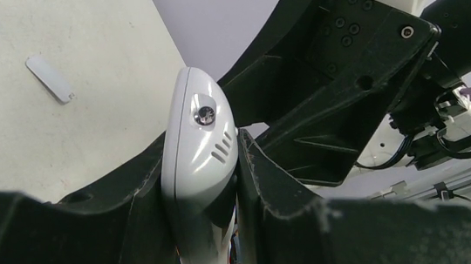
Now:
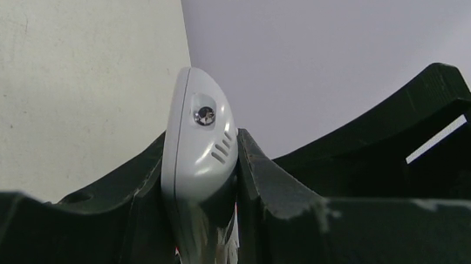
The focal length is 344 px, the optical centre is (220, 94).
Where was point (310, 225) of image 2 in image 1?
on the gripper
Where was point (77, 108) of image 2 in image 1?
[37, 98]
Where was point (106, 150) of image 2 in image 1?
[86, 126]
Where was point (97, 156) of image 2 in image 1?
[77, 135]
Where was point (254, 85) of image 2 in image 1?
[226, 10]
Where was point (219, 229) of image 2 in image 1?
on the gripper
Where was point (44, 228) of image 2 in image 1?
on the gripper
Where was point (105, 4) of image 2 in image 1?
out of view
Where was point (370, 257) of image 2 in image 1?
on the gripper
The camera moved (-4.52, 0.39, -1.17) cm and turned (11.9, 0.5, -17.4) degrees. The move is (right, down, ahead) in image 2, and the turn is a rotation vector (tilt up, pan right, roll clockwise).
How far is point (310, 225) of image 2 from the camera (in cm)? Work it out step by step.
Match in image 1: it moves with the camera, so can't triangulate
Depth ≈ 3.5 cm
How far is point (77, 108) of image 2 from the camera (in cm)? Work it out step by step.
Match in image 1: (37, 98)
Lens distortion: small
Without the rotation = (37, 98) rotated by (-11.9, -0.5, 17.4) degrees = (28, 113)
Parallax in x = 28 - 77 = -49 px
Pixels from centre = 28 - 220 = -192 px
Depth = (focal length * move right - pixels from centre * move ahead) / parallax = (344 * (-4.52) - (-192) * (-1.17)) / (-49) = (-1554.88 - 224.64) / (-49) = -1779.52 / (-49) = 36.3 cm
